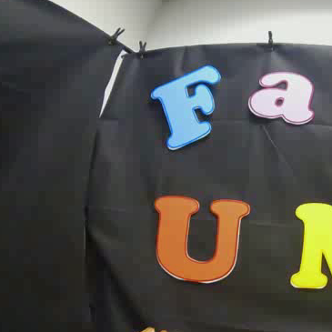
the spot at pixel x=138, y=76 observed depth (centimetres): 119.0
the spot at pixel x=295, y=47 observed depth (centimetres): 96.4
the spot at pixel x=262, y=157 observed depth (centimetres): 89.2
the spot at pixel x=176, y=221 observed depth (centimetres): 94.0
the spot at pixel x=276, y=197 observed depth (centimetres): 83.9
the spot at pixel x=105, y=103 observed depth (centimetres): 117.1
